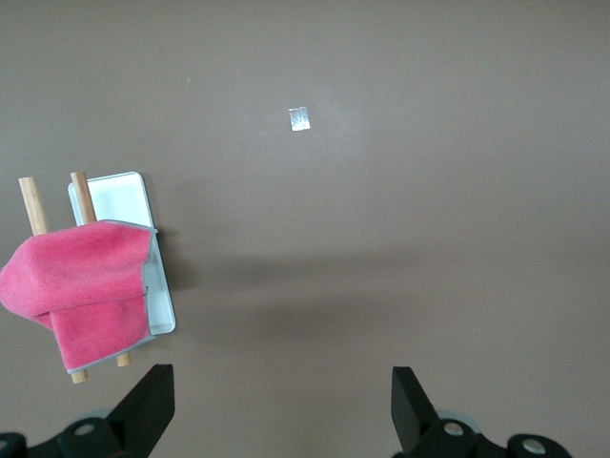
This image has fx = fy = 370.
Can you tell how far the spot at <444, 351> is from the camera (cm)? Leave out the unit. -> 55.9
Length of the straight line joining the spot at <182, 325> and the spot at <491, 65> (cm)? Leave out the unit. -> 58.0
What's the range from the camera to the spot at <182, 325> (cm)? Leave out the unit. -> 56.0
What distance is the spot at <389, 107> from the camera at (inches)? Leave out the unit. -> 20.2
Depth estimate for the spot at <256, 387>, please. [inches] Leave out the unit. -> 22.5
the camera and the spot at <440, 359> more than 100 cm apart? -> nope
